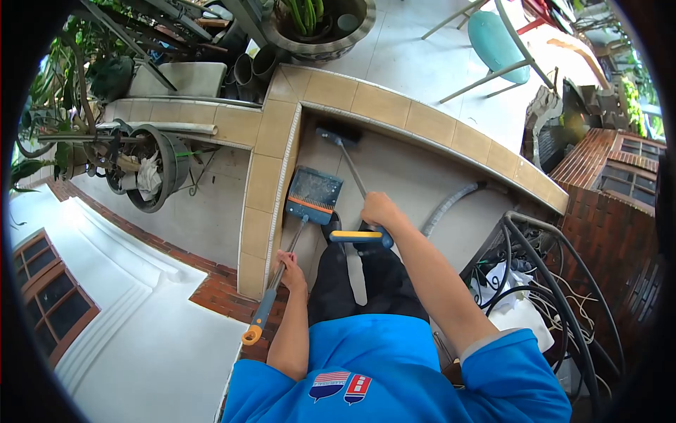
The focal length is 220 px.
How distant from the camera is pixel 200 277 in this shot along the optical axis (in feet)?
3.396

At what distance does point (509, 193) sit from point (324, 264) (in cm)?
123.3

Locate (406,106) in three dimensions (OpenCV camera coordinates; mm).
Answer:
(285, -428, 853)

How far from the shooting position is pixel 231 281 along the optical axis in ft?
3.722

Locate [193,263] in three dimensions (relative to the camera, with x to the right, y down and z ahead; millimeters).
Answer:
(-972, 389, 1146)

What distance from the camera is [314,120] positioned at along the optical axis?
1028 millimetres

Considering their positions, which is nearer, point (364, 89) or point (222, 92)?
point (364, 89)

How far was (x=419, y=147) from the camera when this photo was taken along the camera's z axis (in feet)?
3.179

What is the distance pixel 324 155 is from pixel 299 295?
2.423 ft

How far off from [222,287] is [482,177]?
1608 mm

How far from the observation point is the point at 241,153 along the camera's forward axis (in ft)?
3.513

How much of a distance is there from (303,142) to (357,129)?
0.280m

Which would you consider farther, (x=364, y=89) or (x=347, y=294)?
(x=364, y=89)

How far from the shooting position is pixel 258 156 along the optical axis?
0.892 meters

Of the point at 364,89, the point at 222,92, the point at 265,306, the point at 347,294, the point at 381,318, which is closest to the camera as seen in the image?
the point at 265,306

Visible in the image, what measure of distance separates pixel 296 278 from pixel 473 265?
2.404ft

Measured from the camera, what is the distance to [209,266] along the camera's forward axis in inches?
46.35

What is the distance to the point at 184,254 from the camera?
1.161m

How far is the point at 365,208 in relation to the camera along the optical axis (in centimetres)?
46.2

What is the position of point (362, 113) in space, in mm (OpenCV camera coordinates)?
(89, -383, 861)

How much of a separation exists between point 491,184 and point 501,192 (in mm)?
102

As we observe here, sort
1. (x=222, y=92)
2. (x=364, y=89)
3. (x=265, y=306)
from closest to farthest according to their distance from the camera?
(x=265, y=306)
(x=364, y=89)
(x=222, y=92)

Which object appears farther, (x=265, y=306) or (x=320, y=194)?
(x=320, y=194)
